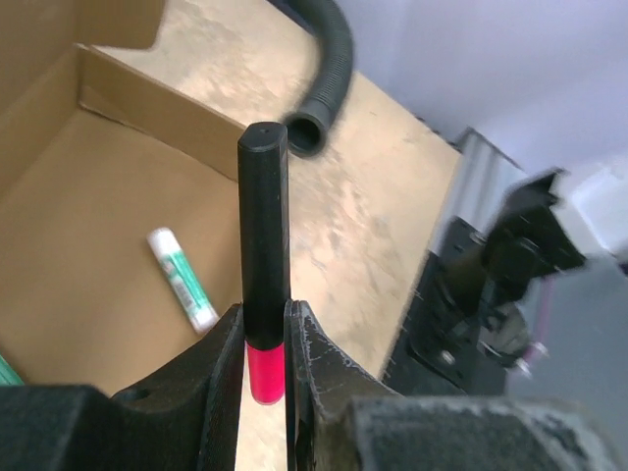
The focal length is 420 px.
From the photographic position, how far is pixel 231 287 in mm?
345

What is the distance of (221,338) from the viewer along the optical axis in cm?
11.0

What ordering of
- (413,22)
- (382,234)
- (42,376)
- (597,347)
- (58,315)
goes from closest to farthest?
(42,376) → (58,315) → (382,234) → (597,347) → (413,22)

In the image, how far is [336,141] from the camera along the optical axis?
0.50 m

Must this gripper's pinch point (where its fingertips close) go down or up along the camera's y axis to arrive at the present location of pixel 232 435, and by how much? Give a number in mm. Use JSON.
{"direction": "down", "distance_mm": 30}

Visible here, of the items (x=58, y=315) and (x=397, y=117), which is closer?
(x=58, y=315)

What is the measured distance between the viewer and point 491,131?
647mm

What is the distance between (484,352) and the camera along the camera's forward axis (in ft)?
1.40

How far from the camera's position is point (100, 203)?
0.33m

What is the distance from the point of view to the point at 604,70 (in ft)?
1.77

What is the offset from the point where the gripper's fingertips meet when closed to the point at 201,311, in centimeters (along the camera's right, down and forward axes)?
(-6.7, 3.0, 15.7)

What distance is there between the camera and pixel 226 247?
36.1 centimetres

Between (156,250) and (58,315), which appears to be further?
(156,250)

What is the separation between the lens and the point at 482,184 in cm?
58.7

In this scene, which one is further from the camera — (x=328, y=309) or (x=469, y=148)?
(x=469, y=148)

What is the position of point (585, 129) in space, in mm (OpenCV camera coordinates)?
(370, -145, 593)

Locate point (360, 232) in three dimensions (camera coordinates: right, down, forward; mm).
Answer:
(48, -4, 445)

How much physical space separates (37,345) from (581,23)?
0.65m

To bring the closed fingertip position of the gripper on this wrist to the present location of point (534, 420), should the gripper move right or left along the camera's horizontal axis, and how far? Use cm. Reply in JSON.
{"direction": "right", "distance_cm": 3.2}

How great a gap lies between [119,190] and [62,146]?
0.06 metres

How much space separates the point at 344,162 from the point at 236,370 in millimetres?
389

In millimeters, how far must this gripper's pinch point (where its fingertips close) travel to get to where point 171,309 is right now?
192

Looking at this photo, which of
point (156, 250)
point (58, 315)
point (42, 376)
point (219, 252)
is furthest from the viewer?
point (219, 252)

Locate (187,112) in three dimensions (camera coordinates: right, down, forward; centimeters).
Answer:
(-10.6, -10.3, 35.0)

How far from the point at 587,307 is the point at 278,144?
57.8 centimetres

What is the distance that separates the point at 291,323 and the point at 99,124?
12.61 inches

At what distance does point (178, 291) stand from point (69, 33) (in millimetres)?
201
